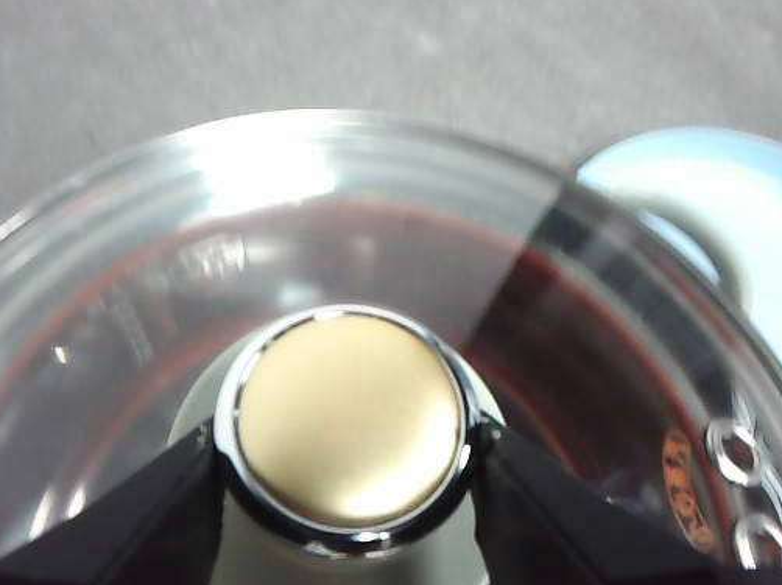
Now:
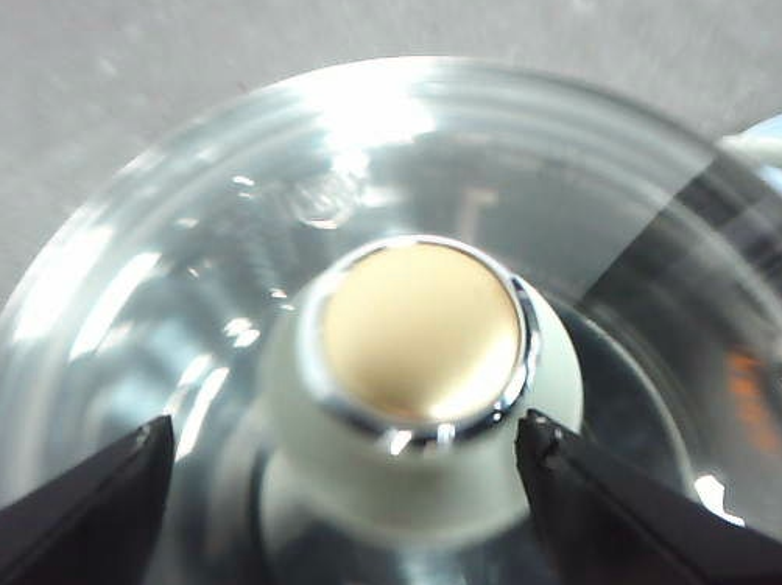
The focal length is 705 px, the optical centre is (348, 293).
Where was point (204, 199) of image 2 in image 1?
[76, 275]
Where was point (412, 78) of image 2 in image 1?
[290, 132]
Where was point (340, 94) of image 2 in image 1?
[216, 151]
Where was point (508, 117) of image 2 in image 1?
[390, 166]
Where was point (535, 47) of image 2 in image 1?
[390, 86]
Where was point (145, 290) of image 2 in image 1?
[14, 383]
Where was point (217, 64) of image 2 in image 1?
[61, 113]
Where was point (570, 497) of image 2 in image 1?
on the gripper
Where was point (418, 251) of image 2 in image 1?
[343, 332]
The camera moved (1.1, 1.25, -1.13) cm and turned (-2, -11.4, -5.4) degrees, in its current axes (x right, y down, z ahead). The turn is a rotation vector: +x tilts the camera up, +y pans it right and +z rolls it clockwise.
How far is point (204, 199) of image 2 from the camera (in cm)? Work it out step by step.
Match in image 1: (76, 275)
Lens distortion: small
Corrected for the turn = (76, 275) rotated by (2, 11.4, 5.4) degrees = (231, 234)
Parallax in y = 234 − 199 = 35 px
Pixels from centre = 234 − 293 = -59 px
Depth = (focal length × move down − pixels from centre × move ahead) / parallax = (705 × 1.25 − (-59) × (-1.13)) / 35 = (881.25 − 66.67) / 35 = 814.58 / 35 = 23.3 cm
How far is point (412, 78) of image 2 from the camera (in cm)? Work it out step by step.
Match in image 1: (290, 132)
Lens distortion: small
Corrected for the turn = (290, 132) rotated by (2, 11.4, 5.4) degrees = (448, 107)
Parallax in x = 448 − 412 = 36 px
Pixels from centre = 448 − 348 = 100 px
Depth = (focal length × move right − pixels from centre × move ahead) / parallax = (705 × 1.1 − 100 × (-1.13)) / 36 = (775.5 − (-113)) / 36 = 888.5 / 36 = 24.7 cm
